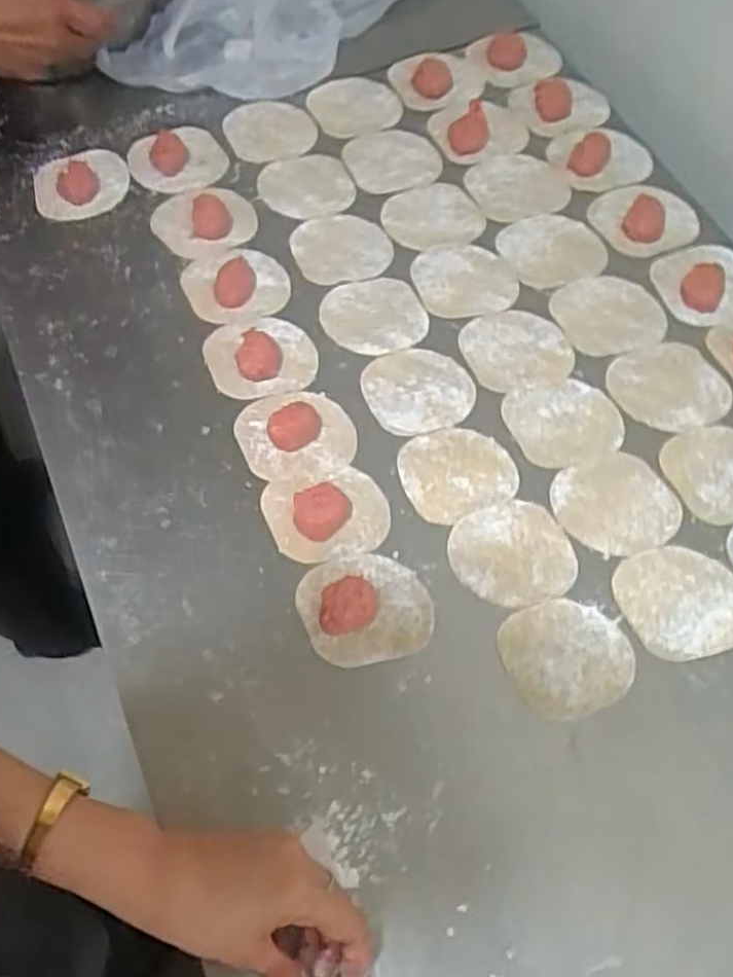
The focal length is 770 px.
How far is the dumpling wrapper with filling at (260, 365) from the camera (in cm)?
62.3
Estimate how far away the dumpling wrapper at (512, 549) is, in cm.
54.2
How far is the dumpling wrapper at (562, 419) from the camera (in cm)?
59.4
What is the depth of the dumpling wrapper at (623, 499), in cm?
56.1
